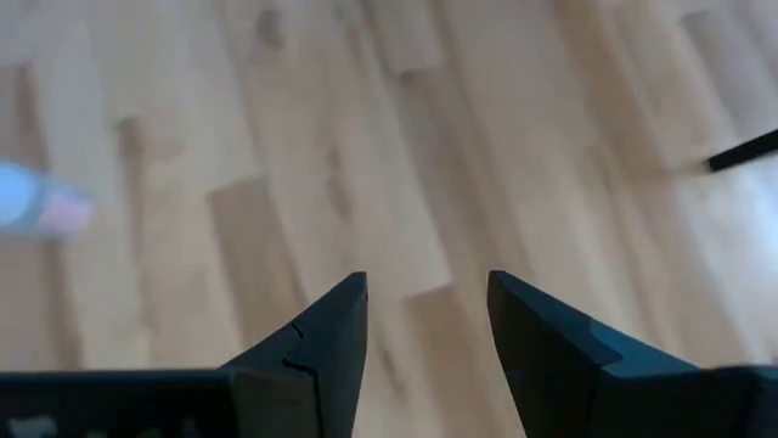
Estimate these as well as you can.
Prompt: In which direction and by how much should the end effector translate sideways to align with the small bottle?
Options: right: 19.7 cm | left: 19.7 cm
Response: left: 19.7 cm

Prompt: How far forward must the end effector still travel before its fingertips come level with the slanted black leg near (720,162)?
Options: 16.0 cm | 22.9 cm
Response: 16.0 cm

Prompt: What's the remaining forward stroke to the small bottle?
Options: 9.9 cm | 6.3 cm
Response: 9.9 cm

